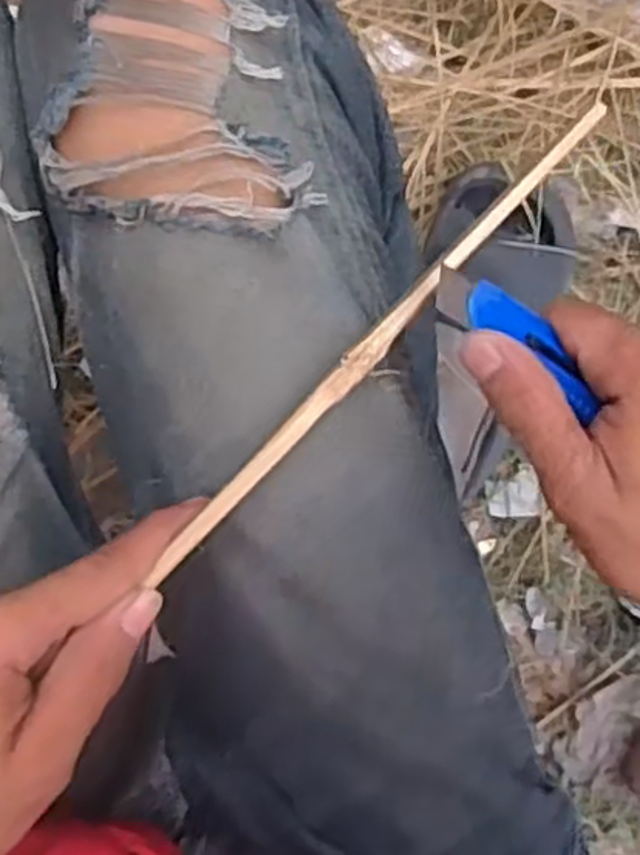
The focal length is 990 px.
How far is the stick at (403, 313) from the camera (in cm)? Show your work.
Opposite edges: (608, 108), (144, 582)
Real size ≈ 24.0 cm
Apparent size = sqrt((608 - 144)^2 + (582 - 108)^2) = 663 px
Distance from the camera = focal length * real size / apparent size = 990 * 24.0 / 663 = 35.8 cm
